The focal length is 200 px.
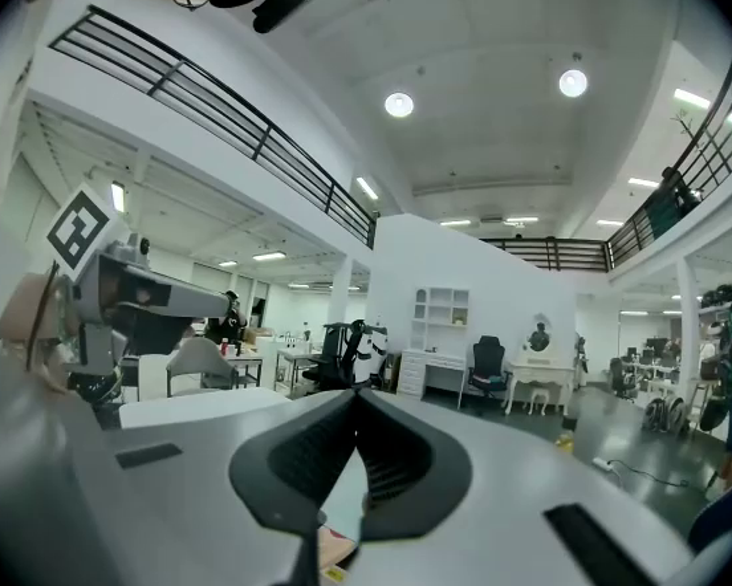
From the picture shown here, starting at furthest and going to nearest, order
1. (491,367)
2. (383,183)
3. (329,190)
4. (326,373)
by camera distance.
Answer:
(383,183) → (329,190) → (491,367) → (326,373)

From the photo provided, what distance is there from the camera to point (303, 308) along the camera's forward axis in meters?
6.24

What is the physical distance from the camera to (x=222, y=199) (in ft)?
7.85

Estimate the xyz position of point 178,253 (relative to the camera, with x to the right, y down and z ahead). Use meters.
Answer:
(-5.456, -1.142, 4.457)

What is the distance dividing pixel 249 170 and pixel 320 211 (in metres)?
1.27

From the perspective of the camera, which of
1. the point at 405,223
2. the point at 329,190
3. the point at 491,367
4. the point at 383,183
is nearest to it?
the point at 491,367

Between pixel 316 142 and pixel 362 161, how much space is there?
58.64 inches

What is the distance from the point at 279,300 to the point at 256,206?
391.2 cm

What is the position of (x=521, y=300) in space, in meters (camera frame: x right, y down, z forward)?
(2.573, 0.122, 2.837)

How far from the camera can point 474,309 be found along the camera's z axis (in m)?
3.16

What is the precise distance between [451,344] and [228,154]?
165.38 inches

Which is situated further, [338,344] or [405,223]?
[405,223]

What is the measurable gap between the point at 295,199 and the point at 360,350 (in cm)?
239.8

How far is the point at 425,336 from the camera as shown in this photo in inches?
132.33

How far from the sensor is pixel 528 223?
600.6cm

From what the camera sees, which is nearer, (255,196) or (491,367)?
(255,196)

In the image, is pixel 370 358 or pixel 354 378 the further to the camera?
pixel 370 358

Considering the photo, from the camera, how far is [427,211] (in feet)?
24.02

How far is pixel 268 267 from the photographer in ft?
16.89

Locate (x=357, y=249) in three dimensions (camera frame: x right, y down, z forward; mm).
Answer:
(-173, -873, 3975)

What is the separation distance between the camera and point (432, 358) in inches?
113.81

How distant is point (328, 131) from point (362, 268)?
10.190ft

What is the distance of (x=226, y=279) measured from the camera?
568.5 cm
